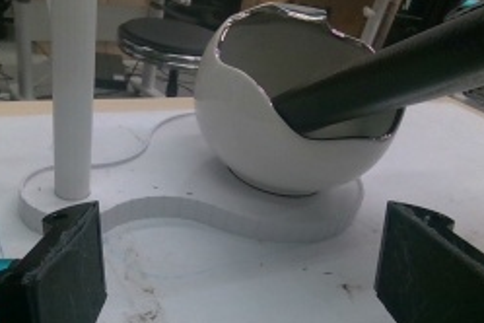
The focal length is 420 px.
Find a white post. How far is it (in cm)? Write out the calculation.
Pixel: (74, 78)
Edges: (53, 96), (92, 96)
Span in pixels = 92 − 53 = 39 px
Actual span ≈ 1.9 cm
Depth = focal length × actual span / span in pixels = 420 × 1.9 / 39 = 20.5 cm
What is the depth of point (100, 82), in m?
2.19
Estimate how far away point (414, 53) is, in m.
0.17
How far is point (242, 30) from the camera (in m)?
0.28
